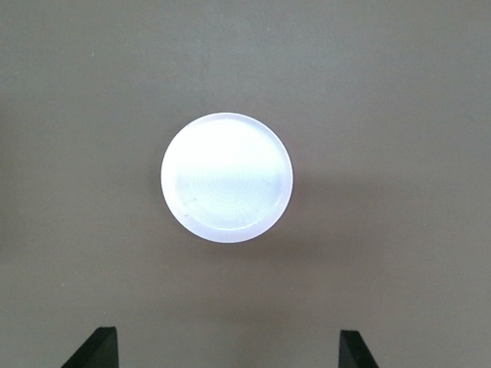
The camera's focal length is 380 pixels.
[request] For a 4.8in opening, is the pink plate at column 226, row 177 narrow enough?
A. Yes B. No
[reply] B. No
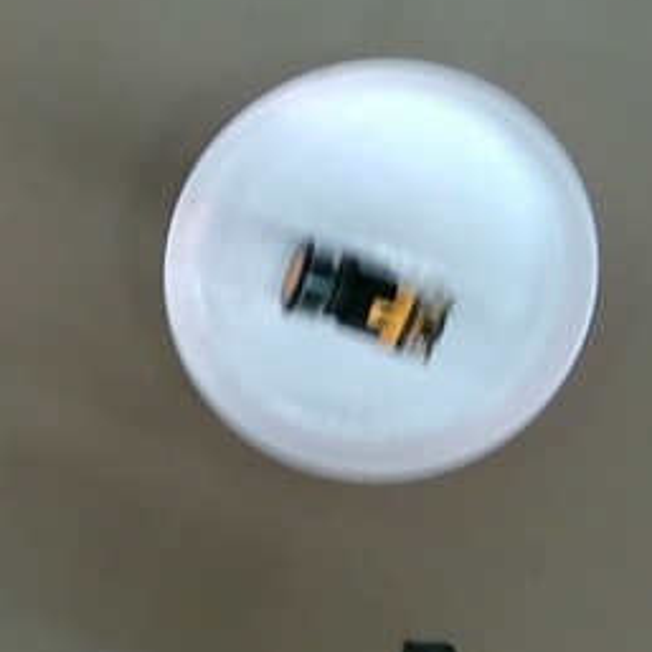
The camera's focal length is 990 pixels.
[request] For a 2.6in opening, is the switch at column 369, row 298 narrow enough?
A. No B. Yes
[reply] B. Yes
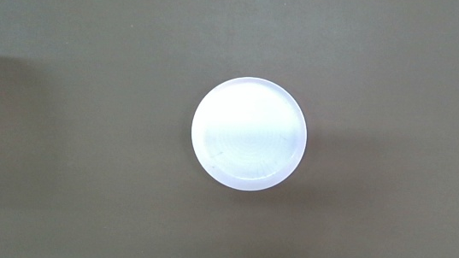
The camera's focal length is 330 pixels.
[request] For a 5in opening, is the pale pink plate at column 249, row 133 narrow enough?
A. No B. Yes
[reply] A. No
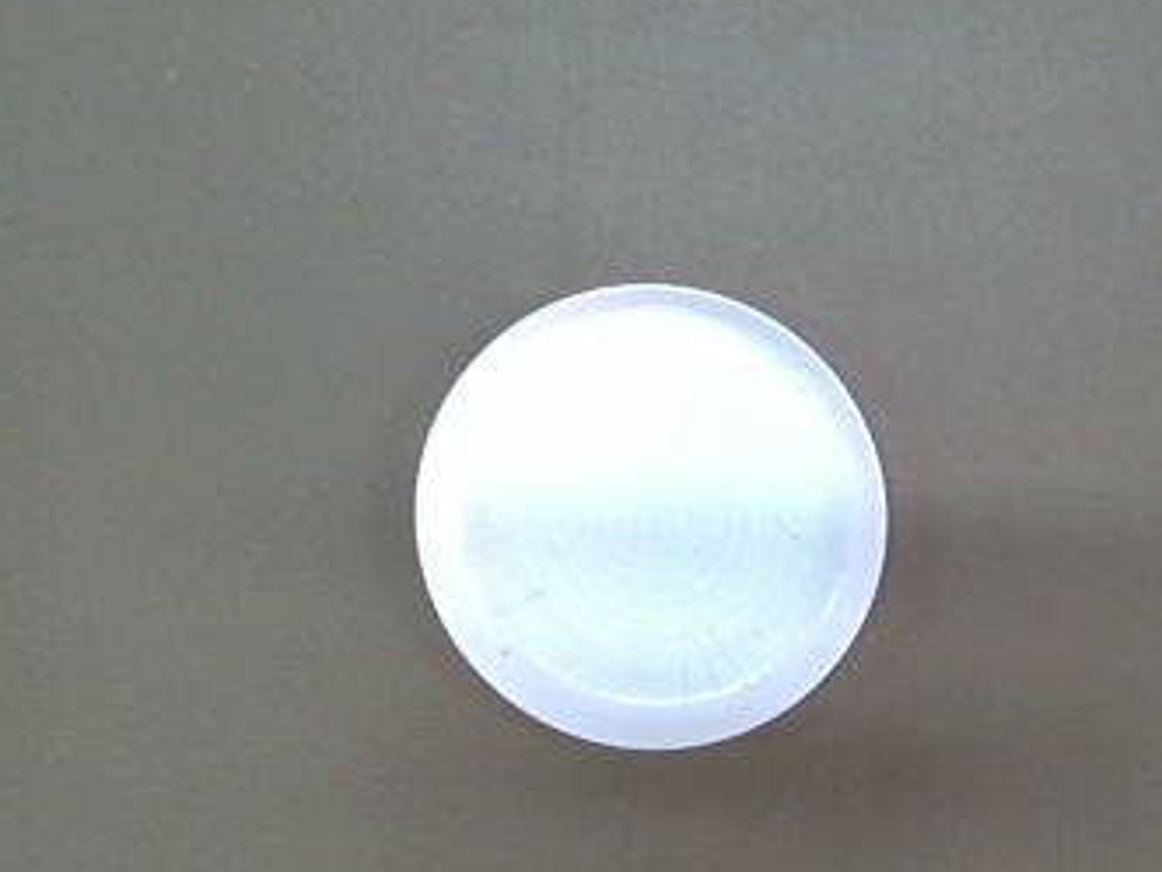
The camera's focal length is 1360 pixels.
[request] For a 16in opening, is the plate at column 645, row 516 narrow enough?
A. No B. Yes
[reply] B. Yes
